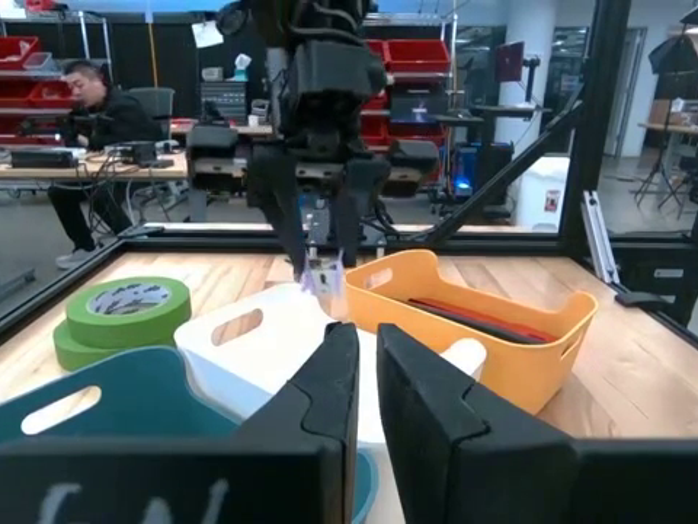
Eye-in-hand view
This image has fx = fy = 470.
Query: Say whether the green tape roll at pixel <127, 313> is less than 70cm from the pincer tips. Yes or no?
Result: Yes
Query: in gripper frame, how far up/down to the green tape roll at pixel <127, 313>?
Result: Down 14.0cm
